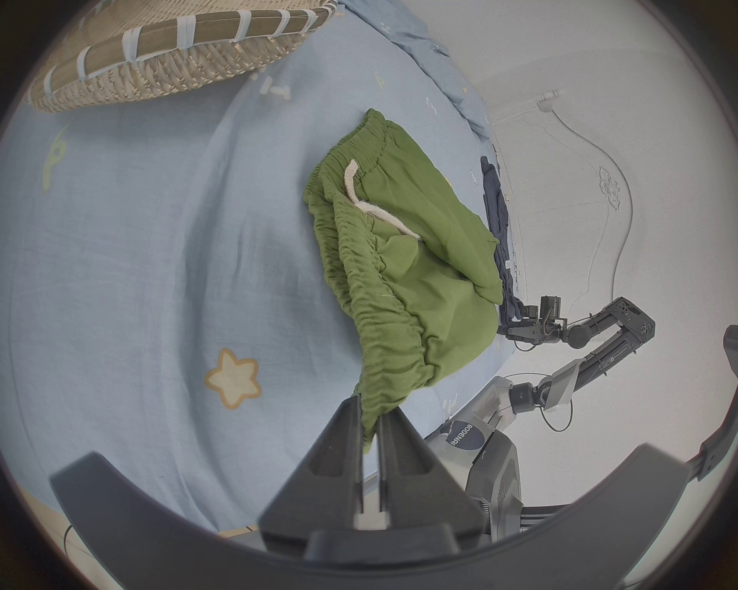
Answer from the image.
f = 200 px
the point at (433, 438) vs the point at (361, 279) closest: the point at (361, 279)
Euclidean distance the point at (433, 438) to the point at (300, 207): 13.8 inches
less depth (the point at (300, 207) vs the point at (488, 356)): the point at (300, 207)
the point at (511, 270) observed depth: 28.4 inches
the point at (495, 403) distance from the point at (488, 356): 5.1 inches
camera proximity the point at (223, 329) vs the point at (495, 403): the point at (223, 329)
